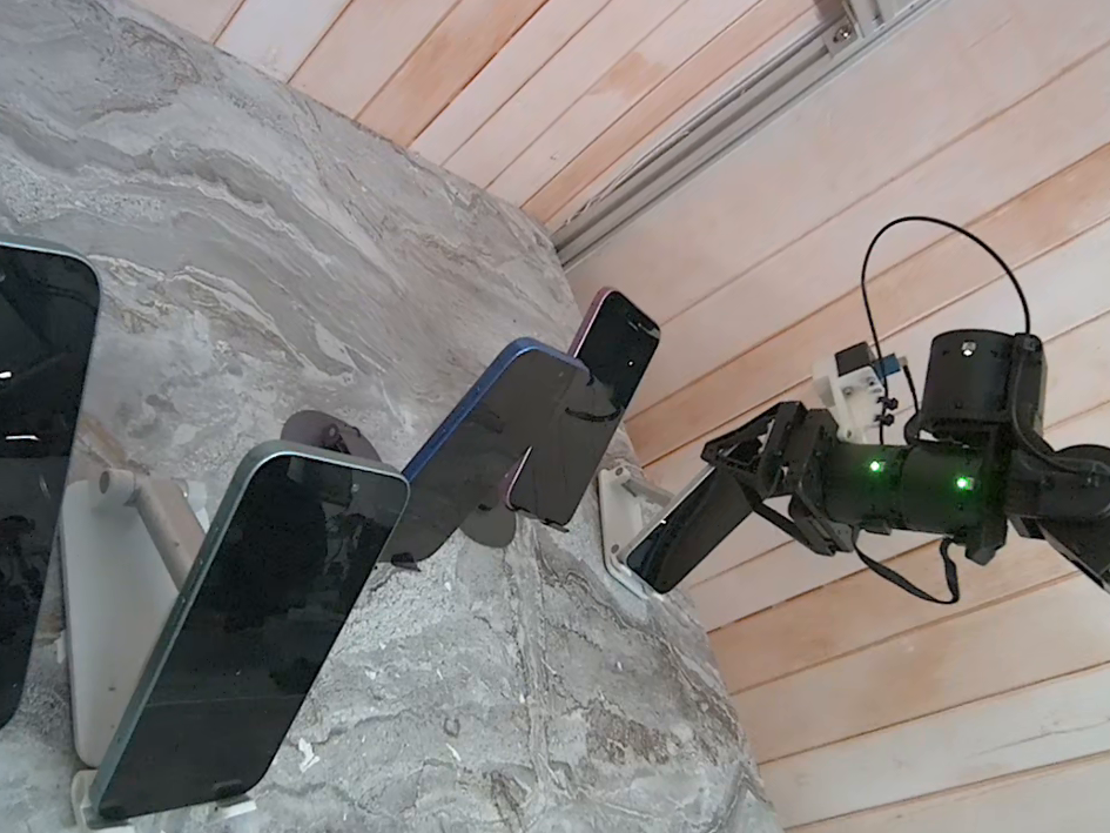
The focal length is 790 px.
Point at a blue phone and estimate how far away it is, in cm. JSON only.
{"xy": [503, 414], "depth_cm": 39.3}
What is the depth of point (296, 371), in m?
0.474
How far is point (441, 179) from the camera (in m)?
0.732
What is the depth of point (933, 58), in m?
0.747
